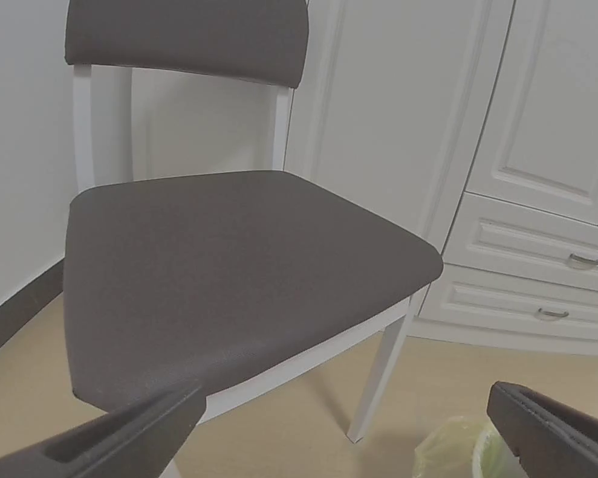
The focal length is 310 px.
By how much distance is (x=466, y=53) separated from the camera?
0.501 m

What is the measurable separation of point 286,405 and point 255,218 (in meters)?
0.448

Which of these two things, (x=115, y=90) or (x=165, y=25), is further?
(x=115, y=90)

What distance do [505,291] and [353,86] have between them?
638 millimetres

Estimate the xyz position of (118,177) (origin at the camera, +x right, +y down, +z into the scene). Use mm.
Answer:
(-611, -200, 983)

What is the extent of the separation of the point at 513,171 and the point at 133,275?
712 mm

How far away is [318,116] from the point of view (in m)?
0.621

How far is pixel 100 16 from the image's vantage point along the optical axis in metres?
0.319

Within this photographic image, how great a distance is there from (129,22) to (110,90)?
0.636 m

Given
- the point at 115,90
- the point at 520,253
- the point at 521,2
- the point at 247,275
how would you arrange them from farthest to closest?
the point at 115,90
the point at 520,253
the point at 521,2
the point at 247,275

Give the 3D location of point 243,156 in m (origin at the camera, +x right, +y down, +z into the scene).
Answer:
(-0.126, -0.183, 0.686)

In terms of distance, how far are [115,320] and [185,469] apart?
44.9 centimetres

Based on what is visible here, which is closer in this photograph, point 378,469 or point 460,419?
point 460,419

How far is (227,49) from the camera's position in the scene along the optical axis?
0.437 meters

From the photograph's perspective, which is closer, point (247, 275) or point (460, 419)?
point (247, 275)

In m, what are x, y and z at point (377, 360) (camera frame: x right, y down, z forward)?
(0.116, 0.188, 0.454)

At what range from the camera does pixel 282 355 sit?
21.5 cm

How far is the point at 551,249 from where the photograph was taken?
62.7 centimetres

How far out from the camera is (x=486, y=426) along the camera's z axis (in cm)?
34.4

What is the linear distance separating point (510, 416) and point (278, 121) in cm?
57.9

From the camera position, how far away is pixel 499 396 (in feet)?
0.255

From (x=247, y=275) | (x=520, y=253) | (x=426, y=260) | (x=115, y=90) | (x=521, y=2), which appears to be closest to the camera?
(x=247, y=275)

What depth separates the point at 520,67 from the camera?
1.586ft
